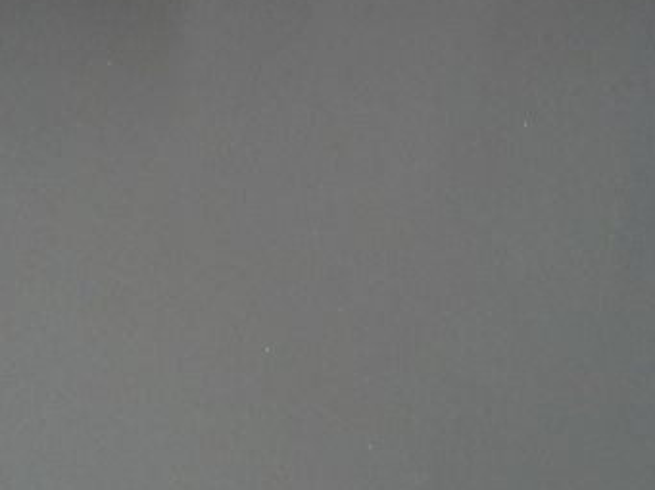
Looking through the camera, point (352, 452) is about 316 millimetres away.
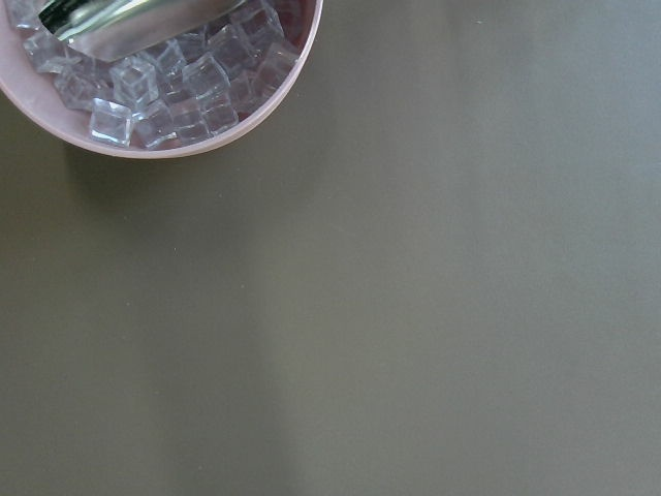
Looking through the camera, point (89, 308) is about 326 millimetres away.
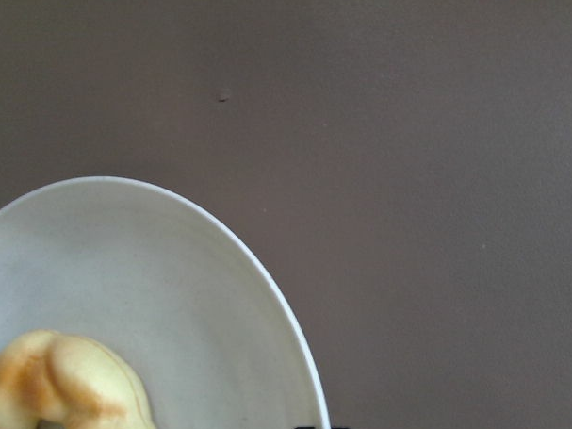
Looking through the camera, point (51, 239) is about 181 millimetres away.
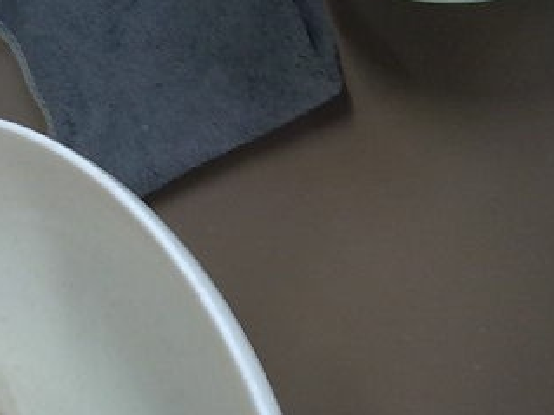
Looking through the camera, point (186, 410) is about 170 millimetres away.
